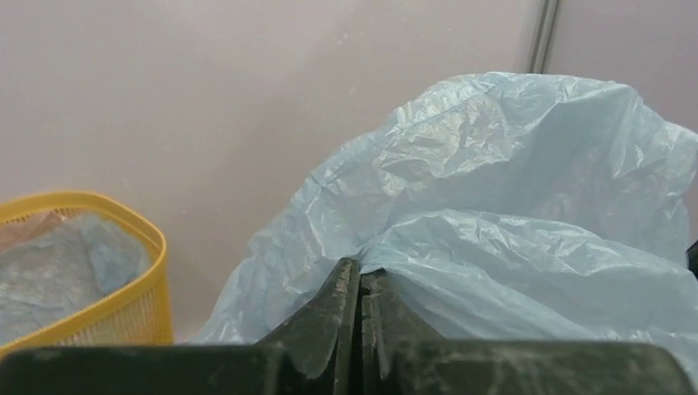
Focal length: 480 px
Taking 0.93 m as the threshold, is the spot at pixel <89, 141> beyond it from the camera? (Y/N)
N
